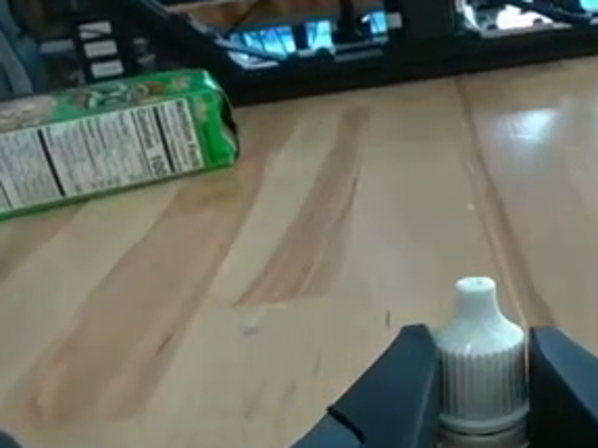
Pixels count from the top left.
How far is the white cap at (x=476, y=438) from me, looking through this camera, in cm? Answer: 9.0cm
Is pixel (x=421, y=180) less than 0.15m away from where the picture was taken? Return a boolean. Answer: false
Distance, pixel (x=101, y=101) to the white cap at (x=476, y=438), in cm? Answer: 30.8cm
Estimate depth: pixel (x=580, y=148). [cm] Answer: 27.7cm
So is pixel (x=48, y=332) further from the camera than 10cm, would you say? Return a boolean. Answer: true
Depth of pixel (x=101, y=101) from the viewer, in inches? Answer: 14.2in
